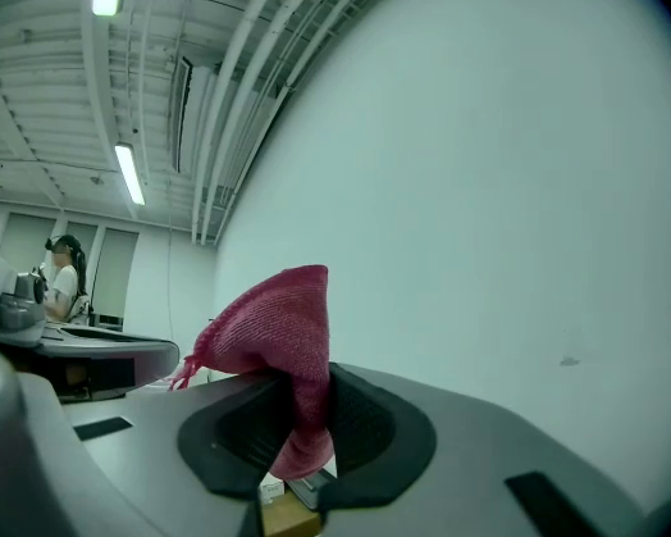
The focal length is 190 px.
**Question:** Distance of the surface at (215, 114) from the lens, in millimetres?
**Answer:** 1032

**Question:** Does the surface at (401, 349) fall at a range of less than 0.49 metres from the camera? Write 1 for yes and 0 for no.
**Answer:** 1

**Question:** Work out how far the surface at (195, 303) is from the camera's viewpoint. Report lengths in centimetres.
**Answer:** 288.1

